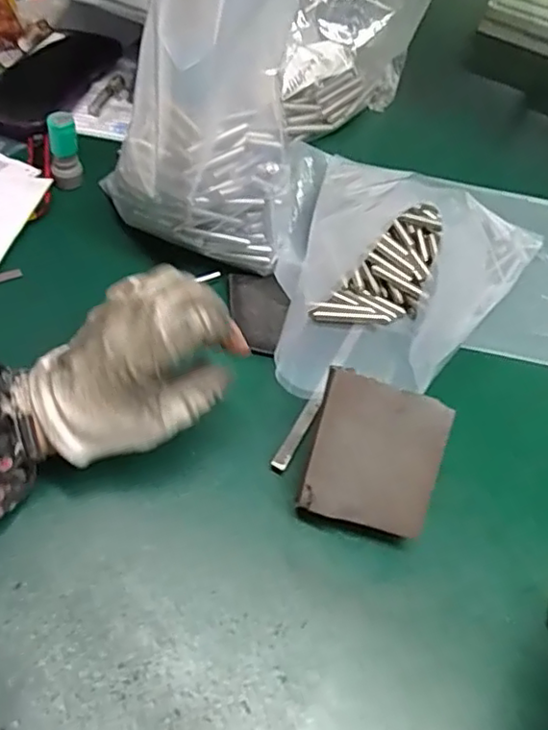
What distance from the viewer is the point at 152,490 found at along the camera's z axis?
37.1 centimetres

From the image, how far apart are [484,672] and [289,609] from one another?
0.336ft

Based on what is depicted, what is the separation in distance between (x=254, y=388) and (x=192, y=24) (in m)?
0.225

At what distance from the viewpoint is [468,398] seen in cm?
43.7

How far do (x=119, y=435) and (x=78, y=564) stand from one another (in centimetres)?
7.6

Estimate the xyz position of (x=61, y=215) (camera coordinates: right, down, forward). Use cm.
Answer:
(-17.7, -12.4, 50.2)

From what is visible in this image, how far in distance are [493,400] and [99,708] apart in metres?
0.305

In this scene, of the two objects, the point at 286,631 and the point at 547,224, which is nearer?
the point at 286,631

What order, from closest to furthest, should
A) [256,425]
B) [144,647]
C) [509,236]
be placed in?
[144,647], [256,425], [509,236]

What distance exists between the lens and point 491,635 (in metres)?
0.355

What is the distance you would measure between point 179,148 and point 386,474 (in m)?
0.257

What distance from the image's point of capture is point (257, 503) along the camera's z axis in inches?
14.83

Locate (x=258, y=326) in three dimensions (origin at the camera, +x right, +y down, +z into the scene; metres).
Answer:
(-0.013, -0.029, 0.450)

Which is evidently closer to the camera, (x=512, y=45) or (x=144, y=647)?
(x=144, y=647)

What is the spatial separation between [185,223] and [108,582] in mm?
234

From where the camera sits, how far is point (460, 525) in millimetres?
388

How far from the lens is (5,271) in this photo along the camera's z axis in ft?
1.476

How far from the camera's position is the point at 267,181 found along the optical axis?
0.428 meters

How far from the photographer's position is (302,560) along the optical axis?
0.362 metres

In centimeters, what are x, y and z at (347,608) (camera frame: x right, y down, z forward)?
(3.8, 13.0, 35.1)

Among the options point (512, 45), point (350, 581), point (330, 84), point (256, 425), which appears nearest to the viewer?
point (350, 581)

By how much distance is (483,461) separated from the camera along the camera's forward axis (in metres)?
0.414

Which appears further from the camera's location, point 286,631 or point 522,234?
point 522,234
